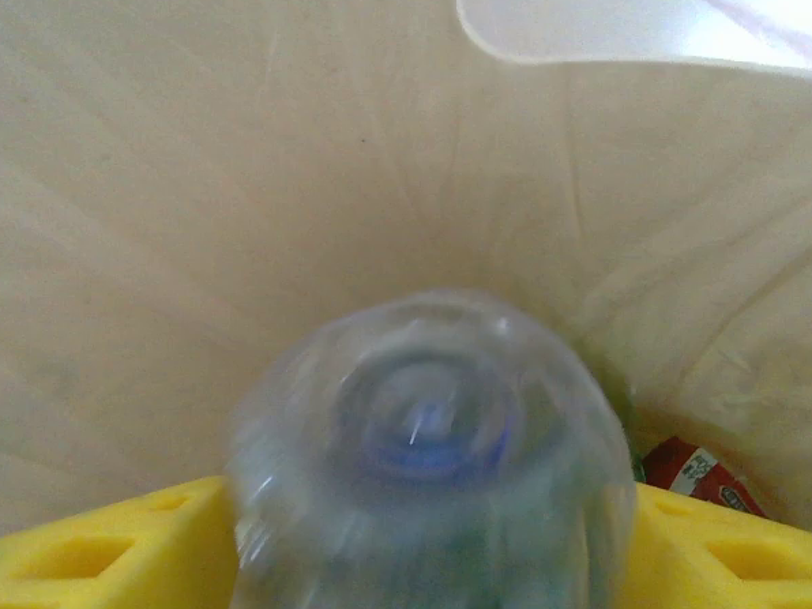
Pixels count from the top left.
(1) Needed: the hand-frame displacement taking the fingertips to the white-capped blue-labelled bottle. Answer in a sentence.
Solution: For the jaws to reach the white-capped blue-labelled bottle, they need to travel 0.1 inches right, 0.3 inches up and 0.1 inches forward.
